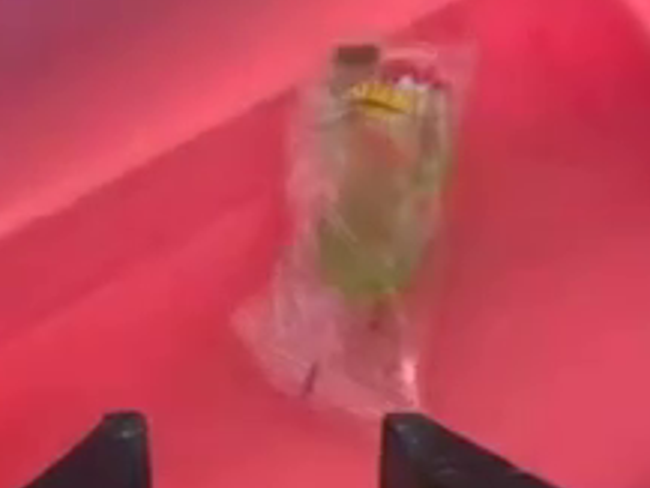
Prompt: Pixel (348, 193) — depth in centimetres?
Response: about 18.0 centimeters

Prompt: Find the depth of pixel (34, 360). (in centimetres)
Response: about 19.1 centimeters

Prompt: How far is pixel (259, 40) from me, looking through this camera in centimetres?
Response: about 19.3 centimeters

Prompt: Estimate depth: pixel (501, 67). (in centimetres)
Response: about 19.9 centimeters

